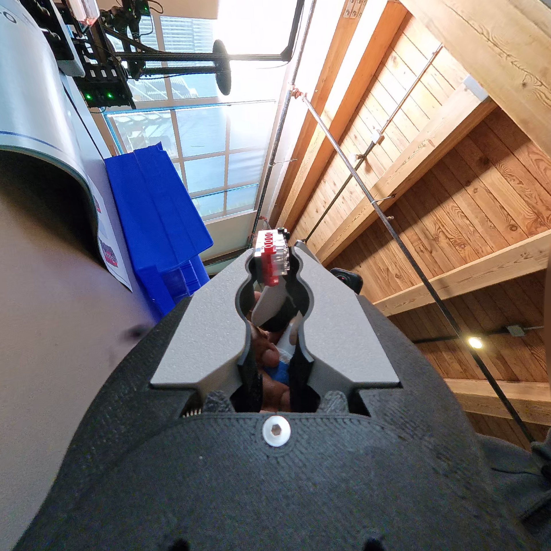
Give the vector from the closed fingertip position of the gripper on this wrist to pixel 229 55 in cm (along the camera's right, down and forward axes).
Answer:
(-27.3, -127.9, 120.6)

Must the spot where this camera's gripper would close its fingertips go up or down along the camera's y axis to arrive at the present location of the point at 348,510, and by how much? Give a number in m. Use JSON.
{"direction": "down", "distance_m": 0.057}

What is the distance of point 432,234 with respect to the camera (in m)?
2.53

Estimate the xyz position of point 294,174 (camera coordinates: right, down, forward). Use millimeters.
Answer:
(339, -1847, 4233)

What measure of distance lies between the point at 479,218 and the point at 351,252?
179.1 cm

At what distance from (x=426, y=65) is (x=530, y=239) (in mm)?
1721

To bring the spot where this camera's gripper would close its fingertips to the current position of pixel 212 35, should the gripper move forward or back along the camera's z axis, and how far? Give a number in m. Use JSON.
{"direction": "forward", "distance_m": 1.981}

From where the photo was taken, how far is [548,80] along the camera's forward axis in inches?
44.45

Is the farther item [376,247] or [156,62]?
[376,247]

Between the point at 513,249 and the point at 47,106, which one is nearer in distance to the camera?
the point at 47,106

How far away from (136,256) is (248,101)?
3341mm

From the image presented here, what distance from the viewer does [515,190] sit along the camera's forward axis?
6.067ft

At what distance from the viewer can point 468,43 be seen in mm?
1330

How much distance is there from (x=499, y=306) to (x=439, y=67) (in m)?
2.24

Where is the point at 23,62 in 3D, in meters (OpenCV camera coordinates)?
(-0.125, -0.106, 0.115)

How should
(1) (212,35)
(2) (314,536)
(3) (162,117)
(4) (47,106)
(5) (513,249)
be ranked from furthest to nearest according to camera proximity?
(3) (162,117) > (1) (212,35) > (5) (513,249) > (4) (47,106) > (2) (314,536)

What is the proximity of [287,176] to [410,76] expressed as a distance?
2.30 meters

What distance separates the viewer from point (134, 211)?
0.34 metres

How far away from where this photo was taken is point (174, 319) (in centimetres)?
8.4

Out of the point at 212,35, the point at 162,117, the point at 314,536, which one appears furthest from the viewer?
the point at 162,117

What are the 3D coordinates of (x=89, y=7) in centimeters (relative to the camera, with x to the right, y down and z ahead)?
(-75.0, -108.1, 93.4)

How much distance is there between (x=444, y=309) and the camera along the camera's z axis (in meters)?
2.06

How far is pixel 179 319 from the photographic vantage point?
0.08 meters

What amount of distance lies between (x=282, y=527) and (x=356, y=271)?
402.2 centimetres

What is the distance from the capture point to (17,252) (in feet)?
0.29

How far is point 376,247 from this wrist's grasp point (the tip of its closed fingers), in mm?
3481

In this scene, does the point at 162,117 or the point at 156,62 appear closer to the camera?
the point at 156,62
